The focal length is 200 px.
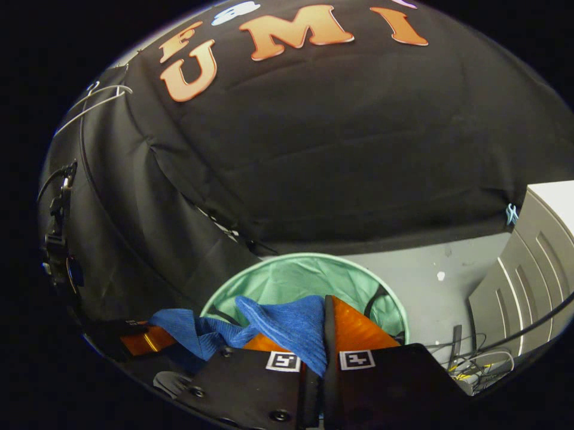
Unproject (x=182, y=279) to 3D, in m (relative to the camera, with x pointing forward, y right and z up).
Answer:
(0.797, -0.530, -0.350)

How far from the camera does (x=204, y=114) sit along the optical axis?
635mm

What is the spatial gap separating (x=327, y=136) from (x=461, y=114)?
22.49 inches

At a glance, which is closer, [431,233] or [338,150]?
[338,150]

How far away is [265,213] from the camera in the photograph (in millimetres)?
956

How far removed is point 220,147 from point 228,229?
53.2cm

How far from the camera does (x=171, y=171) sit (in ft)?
2.754

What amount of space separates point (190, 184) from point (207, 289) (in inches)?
24.24

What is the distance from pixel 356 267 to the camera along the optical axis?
1.167 feet

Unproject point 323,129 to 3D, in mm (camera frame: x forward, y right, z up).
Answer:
(614, 118, 350)

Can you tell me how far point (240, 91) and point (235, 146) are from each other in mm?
266

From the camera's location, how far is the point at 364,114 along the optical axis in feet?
1.778

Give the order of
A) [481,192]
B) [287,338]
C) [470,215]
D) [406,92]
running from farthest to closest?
[470,215] → [481,192] → [406,92] → [287,338]

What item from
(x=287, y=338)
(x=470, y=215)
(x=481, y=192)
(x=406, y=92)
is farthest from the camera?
(x=470, y=215)

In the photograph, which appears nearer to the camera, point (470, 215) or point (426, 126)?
point (426, 126)

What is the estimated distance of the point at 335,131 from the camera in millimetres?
610

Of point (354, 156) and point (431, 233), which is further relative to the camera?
point (431, 233)

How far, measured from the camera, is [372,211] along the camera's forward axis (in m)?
0.816

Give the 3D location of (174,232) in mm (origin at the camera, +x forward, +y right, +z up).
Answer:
(850, -579, -92)

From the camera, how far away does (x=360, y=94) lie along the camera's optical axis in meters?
0.492

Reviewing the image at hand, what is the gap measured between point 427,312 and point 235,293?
0.787 m

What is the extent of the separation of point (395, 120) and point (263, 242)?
3.190 ft

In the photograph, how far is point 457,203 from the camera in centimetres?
65.0
